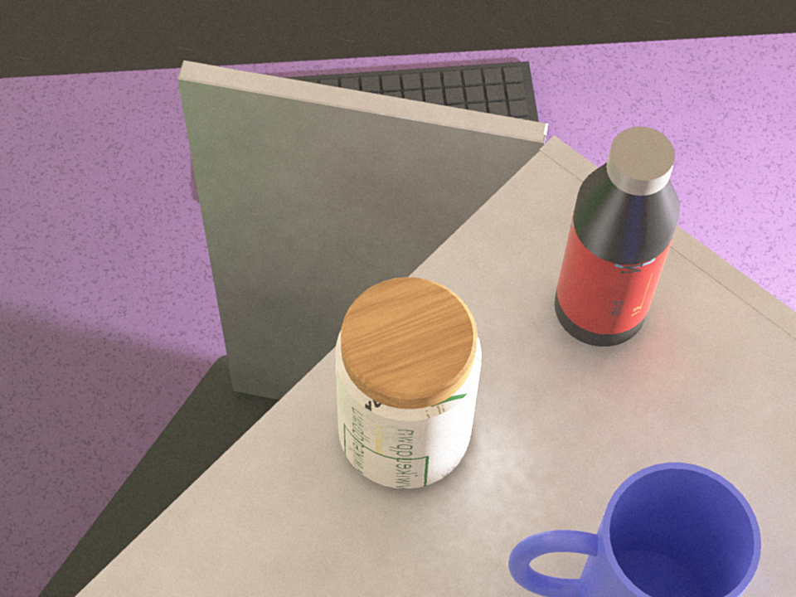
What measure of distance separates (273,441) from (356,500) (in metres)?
0.055

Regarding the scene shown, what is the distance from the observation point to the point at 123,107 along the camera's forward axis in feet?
4.751

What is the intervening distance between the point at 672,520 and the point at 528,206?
21.9cm

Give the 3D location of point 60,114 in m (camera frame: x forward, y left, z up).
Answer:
(1.443, 0.312, 0.169)

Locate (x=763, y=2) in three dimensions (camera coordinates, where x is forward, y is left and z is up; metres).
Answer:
(2.409, -0.562, 0.455)

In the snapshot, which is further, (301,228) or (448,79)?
(448,79)

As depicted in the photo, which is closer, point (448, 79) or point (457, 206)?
point (457, 206)

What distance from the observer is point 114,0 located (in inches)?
94.08

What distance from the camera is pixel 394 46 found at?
2.357 metres

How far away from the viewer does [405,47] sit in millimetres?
2356

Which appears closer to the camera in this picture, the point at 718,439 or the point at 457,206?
the point at 718,439

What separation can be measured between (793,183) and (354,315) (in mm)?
800

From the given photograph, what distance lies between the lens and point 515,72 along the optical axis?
1454 millimetres

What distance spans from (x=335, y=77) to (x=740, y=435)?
72.8 cm

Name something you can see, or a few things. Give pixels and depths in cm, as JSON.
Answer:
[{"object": "jar", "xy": [406, 381], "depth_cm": 71.0}]

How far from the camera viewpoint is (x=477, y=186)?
0.962m

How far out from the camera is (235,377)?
1284 millimetres

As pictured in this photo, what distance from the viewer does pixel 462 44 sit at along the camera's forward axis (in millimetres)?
2361
